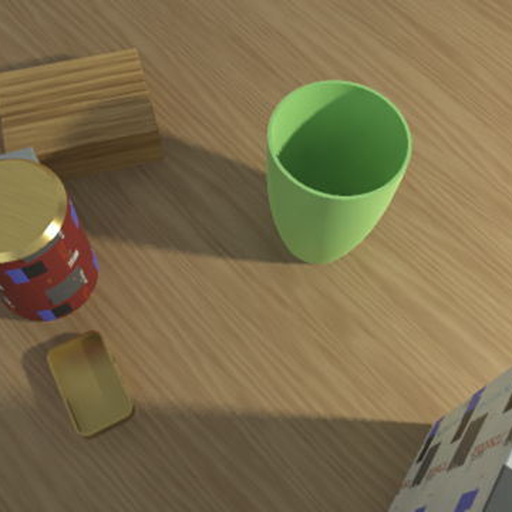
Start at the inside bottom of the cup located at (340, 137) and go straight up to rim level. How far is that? 13cm
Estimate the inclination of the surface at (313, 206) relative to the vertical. 1°
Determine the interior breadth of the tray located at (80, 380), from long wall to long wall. 4cm
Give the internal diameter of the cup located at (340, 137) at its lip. 9cm
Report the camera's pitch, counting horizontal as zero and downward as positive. 64°
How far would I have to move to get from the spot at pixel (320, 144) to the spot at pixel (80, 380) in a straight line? 24cm
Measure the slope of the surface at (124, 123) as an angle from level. 0°
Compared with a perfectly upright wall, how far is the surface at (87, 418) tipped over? 89°
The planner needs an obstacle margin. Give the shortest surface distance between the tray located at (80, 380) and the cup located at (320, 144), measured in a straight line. 15cm
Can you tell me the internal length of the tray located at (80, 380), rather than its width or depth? 7cm
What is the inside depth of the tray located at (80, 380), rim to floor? 1cm
